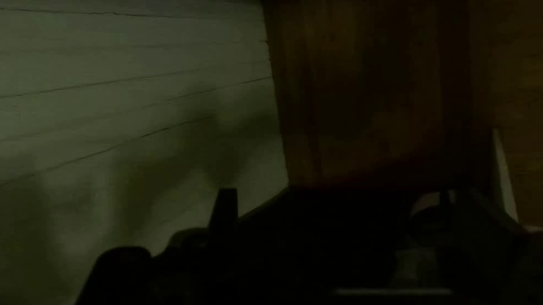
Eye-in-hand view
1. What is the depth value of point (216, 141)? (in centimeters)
134 centimeters
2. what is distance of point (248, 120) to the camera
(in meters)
1.52 meters
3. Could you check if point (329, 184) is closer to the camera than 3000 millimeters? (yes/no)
Yes
